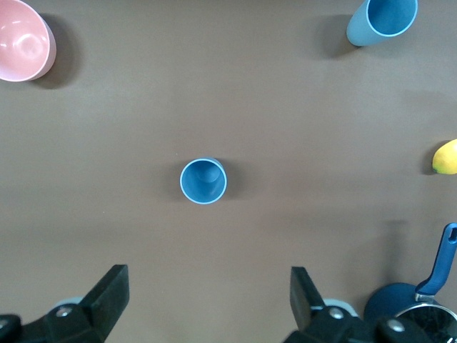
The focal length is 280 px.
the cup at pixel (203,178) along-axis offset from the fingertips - 16 inches
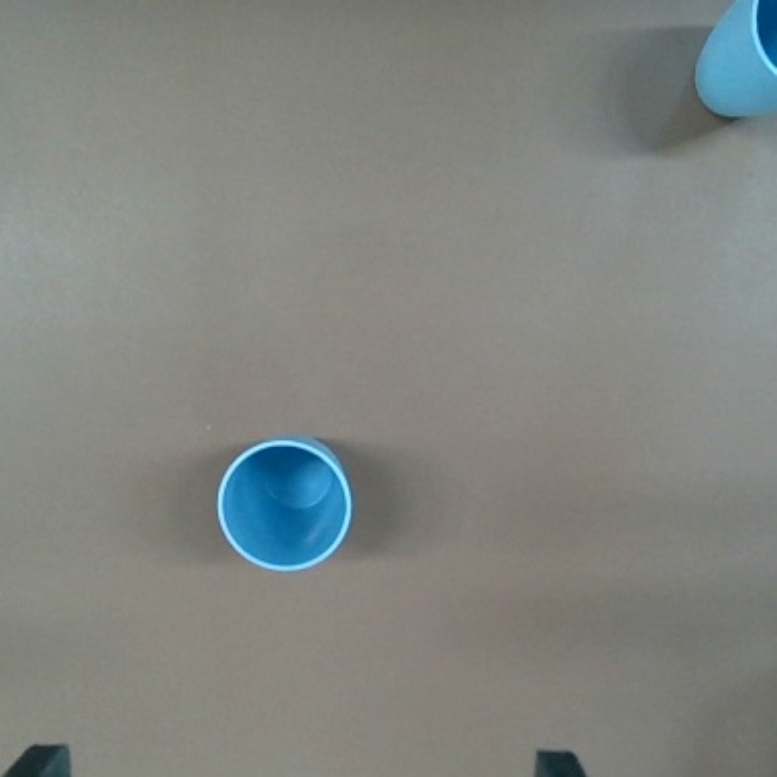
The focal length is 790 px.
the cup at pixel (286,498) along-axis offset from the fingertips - 16 inches
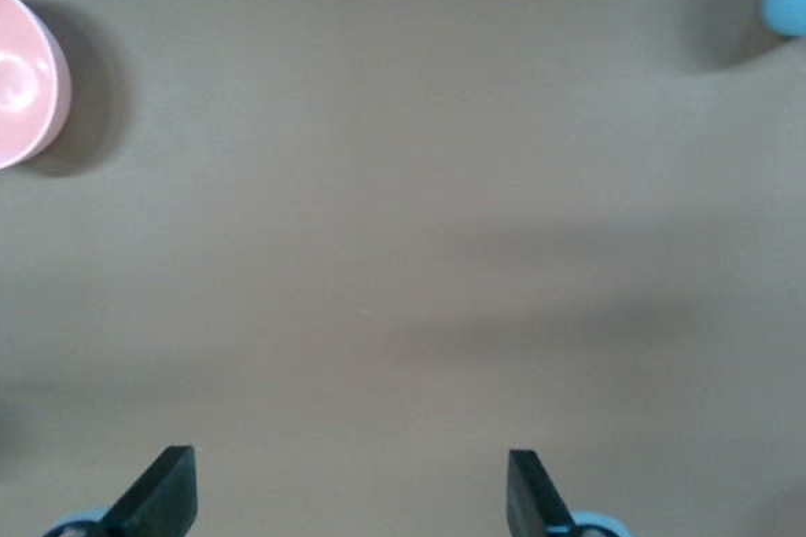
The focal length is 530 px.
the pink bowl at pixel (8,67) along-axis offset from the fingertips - 11 inches
